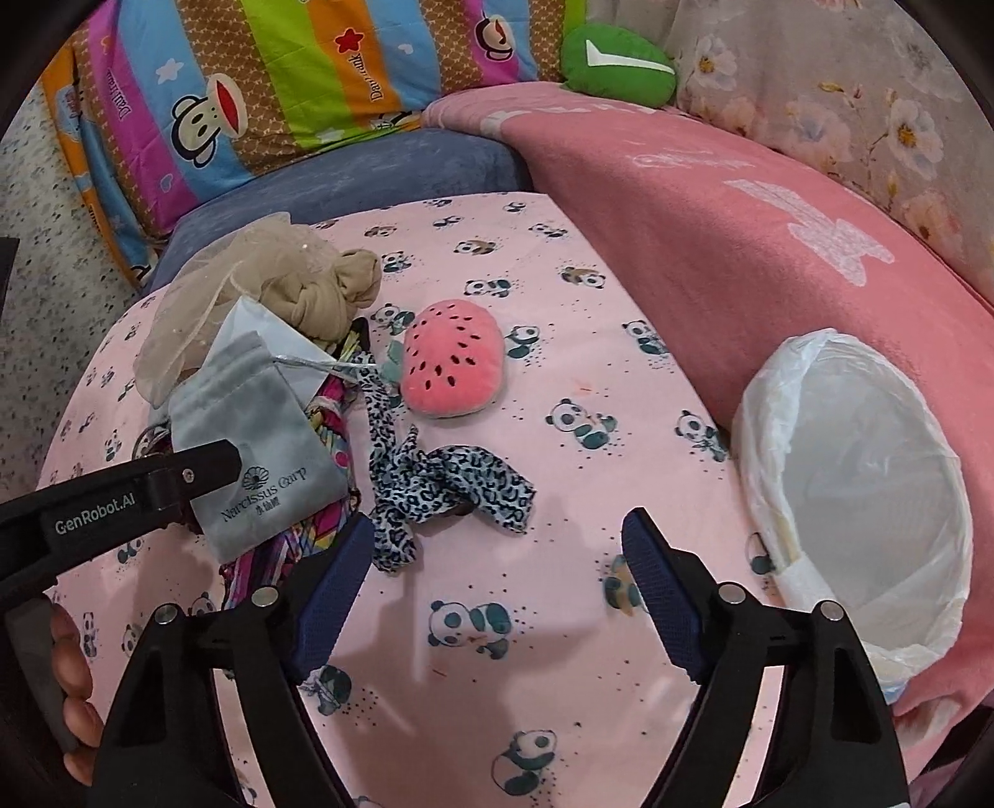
For the watermelon plush at (453, 343), the width is 5.3 centimetres.
The nearer to the camera, of the black-and-white leopard-print cloth and the watermelon plush at (453, 343), is the black-and-white leopard-print cloth.
A string stretched from the pink blanket at (740, 250) to the black-and-white leopard-print cloth at (415, 483) would measure 36.9 centimetres.
